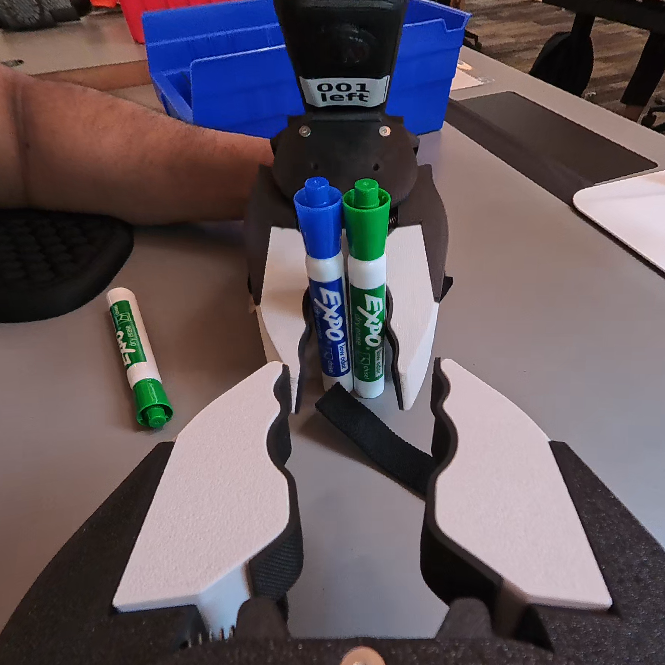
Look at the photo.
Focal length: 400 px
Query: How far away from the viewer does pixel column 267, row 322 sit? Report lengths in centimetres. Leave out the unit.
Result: 20.3
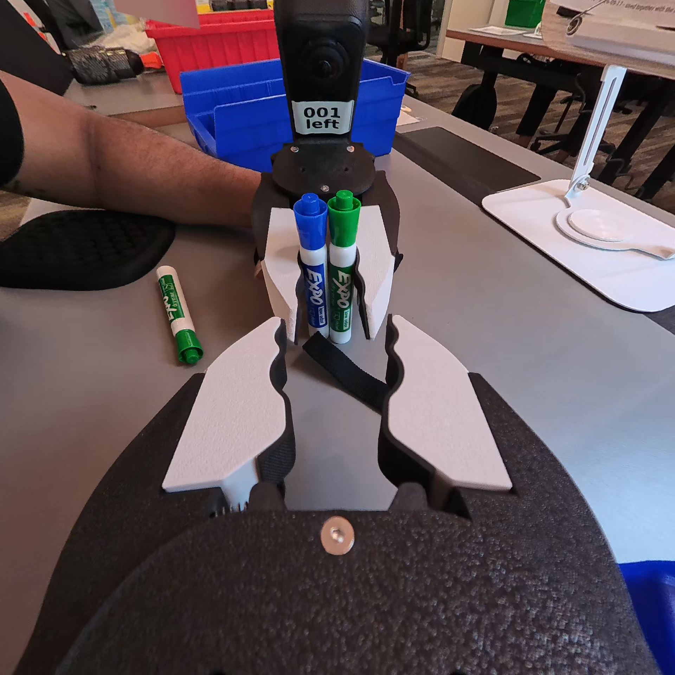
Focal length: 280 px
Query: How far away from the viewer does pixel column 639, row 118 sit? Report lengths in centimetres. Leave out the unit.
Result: 131.6
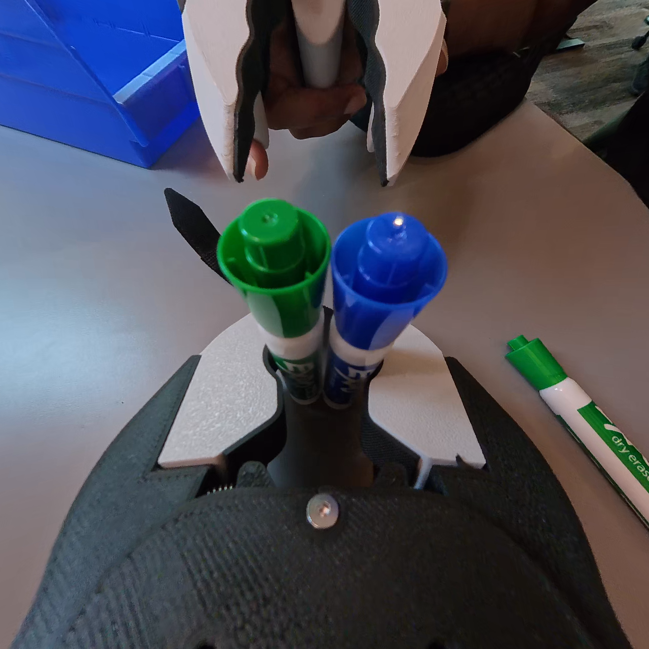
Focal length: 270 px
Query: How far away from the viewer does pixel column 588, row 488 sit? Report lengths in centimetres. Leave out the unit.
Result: 13.2
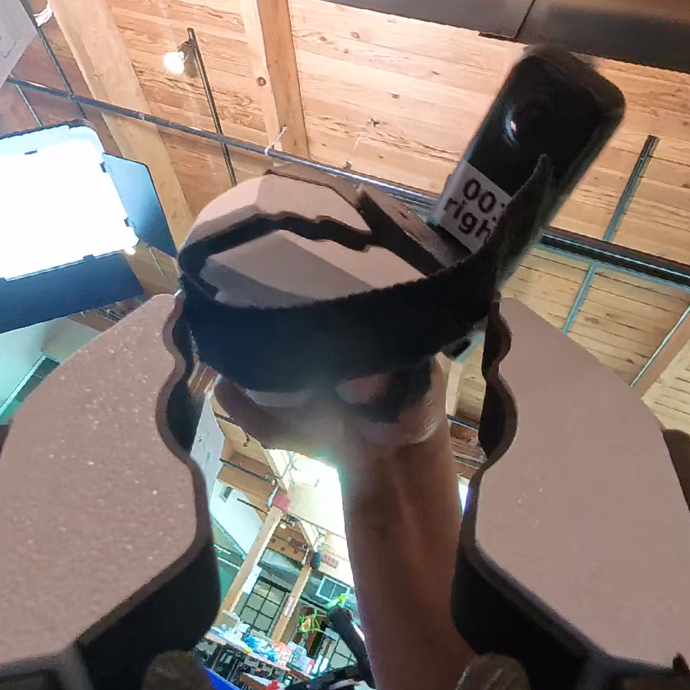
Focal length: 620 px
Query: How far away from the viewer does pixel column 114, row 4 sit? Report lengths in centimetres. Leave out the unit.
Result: 350.5
